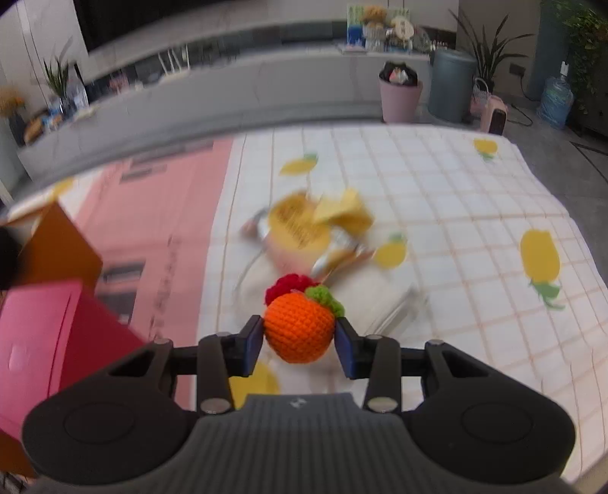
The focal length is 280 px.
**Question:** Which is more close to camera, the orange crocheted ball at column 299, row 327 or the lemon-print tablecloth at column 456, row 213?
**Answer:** The orange crocheted ball.

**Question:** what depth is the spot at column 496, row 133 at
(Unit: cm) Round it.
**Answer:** 103 centimetres.

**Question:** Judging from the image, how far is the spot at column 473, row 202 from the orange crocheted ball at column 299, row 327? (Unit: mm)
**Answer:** 316 millimetres.

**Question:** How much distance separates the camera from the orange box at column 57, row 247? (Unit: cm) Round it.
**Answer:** 22 centimetres.

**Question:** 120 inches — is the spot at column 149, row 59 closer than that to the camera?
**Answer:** Yes.

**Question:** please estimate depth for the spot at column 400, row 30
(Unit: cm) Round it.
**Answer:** 117 centimetres.

